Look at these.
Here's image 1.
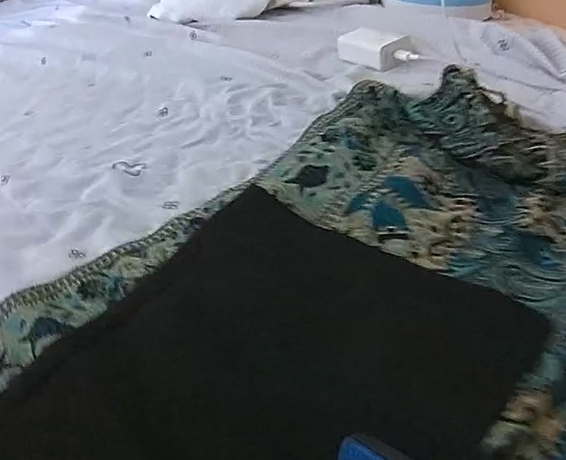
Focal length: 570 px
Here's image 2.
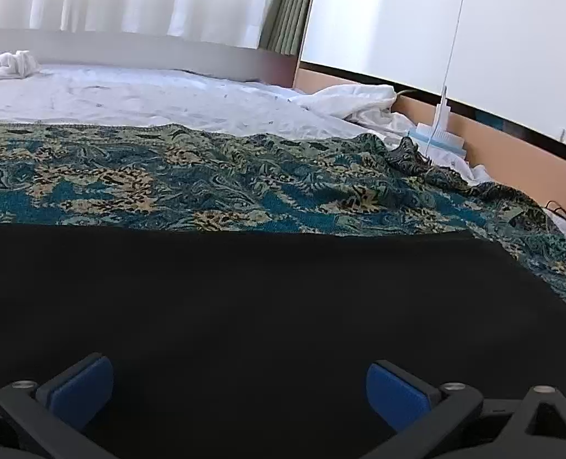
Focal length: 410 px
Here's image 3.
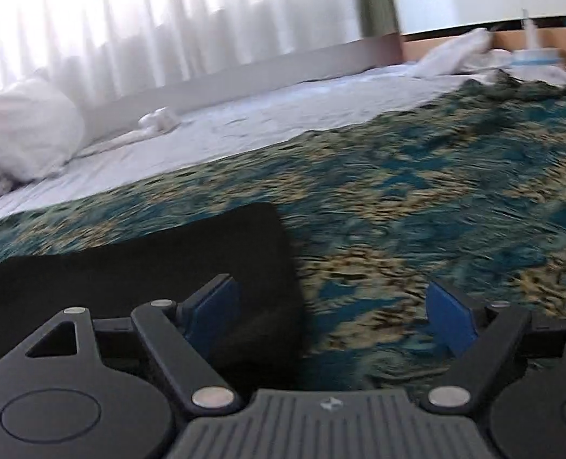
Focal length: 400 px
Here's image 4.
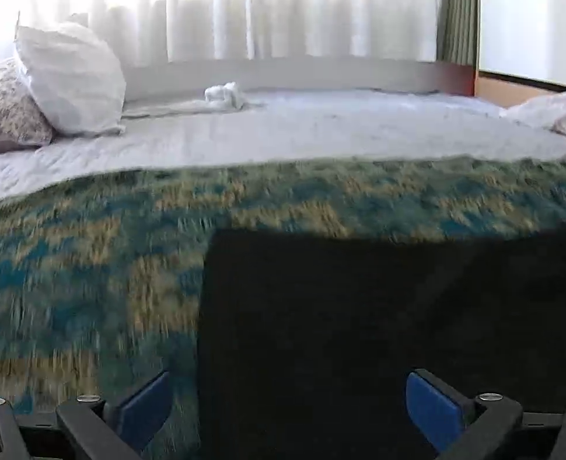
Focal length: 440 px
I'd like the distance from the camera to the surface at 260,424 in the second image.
The depth is 5.4 in.

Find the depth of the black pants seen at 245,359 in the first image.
About 11.1 in from the camera.

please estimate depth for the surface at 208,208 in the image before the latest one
Maybe 17.5 in.

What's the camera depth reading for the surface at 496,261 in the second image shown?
That's 12.8 in.

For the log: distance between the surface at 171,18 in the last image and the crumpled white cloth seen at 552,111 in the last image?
I get 53.7 in.

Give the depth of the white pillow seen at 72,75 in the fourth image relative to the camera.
Around 37.3 in.

